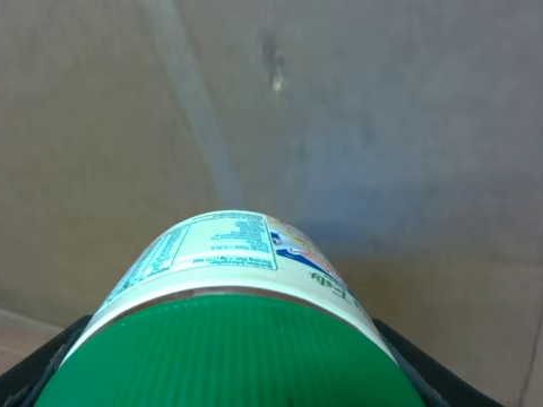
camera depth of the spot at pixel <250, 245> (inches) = 3
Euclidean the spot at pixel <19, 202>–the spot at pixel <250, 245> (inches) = 8
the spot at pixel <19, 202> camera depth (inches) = 9
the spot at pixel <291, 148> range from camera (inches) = 6
